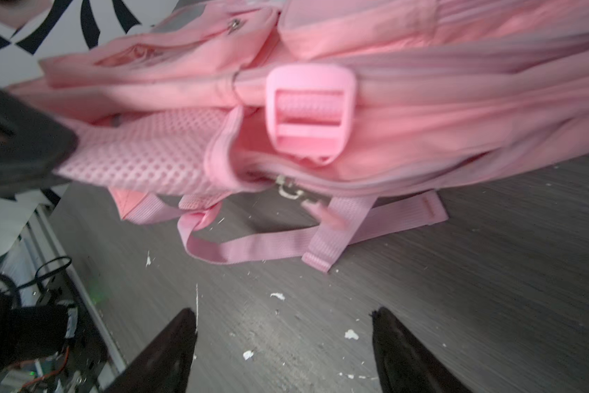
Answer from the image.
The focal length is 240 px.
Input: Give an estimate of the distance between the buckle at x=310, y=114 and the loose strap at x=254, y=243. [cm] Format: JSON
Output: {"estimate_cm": 19.8}
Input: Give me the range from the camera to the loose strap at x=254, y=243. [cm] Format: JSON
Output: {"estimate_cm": 26.6}
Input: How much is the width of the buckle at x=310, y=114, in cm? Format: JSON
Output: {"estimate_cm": 3.6}
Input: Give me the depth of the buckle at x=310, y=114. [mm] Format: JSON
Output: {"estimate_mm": 97}
